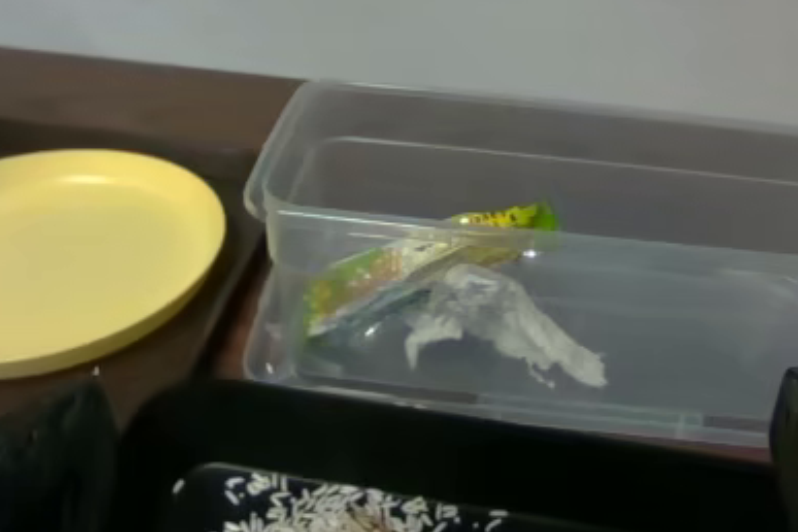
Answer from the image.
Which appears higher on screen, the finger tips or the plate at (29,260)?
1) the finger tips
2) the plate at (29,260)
2
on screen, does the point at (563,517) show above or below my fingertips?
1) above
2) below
2
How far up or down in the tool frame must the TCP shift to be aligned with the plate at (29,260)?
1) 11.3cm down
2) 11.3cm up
1
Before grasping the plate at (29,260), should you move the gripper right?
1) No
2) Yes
1
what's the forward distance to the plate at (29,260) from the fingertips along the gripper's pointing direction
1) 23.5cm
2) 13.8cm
1
